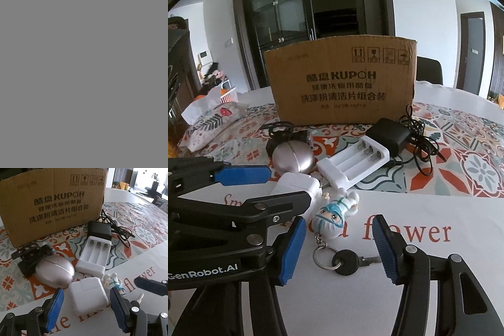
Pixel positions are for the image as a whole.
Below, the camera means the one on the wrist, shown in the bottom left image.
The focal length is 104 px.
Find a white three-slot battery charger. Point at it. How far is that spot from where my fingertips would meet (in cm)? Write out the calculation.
Where the fingertips would meet: pixel (86, 290), depth ≈ 13.1 cm
White three-slot battery charger: pixel (95, 257), depth ≈ 18.1 cm
Forward = object depth - fingertip depth = 18.1 - 13.1 = 5.0 cm
Right of the fingertips ≈ 1.4 cm
Down from the fingertips ≈ -4.7 cm
Straight-line distance = sqrt(forward^2 + right^2 + down^2) = sqrt(5.0^2 + 1.4^2 + (-4.7)^2) = 7.0 cm
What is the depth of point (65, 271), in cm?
14.1
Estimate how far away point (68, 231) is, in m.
0.234
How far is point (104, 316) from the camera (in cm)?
13.2
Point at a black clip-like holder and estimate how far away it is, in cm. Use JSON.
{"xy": [29, 257], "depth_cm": 14.7}
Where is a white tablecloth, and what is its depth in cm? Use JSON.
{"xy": [164, 257], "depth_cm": 22.2}
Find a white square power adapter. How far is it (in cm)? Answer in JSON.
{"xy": [89, 295], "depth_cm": 12.1}
